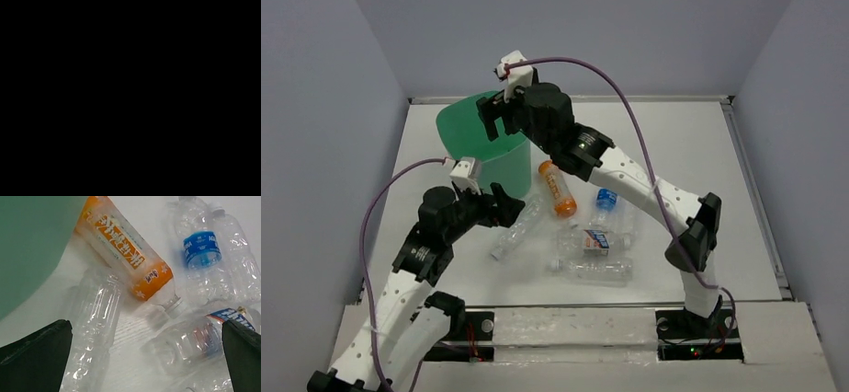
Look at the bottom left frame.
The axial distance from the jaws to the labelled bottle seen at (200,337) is 10.1 centimetres.
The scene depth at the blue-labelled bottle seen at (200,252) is 44.2 centimetres.
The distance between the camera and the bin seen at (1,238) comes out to 16.2 centimetres.
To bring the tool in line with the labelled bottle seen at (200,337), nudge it right.
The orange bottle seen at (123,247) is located 23.8 centimetres from the end effector's fingertips.
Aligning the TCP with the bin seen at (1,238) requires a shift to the left.
